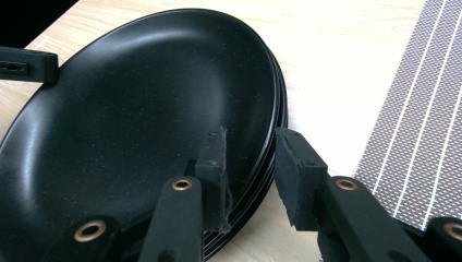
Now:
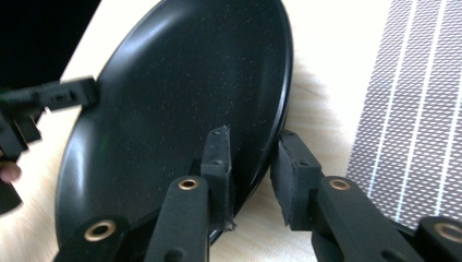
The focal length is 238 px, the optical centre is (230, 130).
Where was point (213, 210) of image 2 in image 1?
on the gripper
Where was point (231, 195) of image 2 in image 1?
on the gripper
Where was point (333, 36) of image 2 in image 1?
[332, 110]
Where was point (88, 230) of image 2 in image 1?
on the gripper
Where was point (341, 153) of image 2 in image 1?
hidden
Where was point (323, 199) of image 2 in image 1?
on the gripper
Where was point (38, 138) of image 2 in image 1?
out of view
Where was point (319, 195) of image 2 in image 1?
on the gripper
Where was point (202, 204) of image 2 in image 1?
on the gripper
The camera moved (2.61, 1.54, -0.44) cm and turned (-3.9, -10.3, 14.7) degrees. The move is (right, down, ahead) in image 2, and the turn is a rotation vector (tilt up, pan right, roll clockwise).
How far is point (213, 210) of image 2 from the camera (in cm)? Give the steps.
Same point in image 1: it moves with the camera, so can't triangulate
Depth by eye: about 7.6 cm
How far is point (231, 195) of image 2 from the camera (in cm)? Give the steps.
Same point in image 1: it moves with the camera, so can't triangulate
Depth by eye: about 8.0 cm
